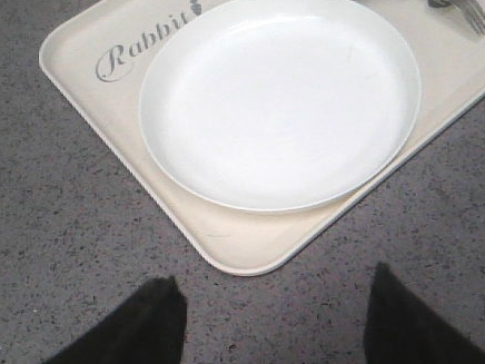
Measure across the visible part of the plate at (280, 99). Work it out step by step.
Physical span ~ 18.3 cm
Edge pixels: (139, 101), (419, 101)
Span in the image = 419 - 139 = 280 px
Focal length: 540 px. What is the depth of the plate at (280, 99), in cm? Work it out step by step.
Distance from the camera = focal length * physical span / span in the image = 540 * 18.3 / 280 = 35.3 cm
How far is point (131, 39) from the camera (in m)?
0.42
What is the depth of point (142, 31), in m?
0.42
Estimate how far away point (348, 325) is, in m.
0.29
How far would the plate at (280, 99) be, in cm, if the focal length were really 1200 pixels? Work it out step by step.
Distance from the camera = focal length * physical span / span in the image = 1200 * 18.3 / 280 = 78.4 cm
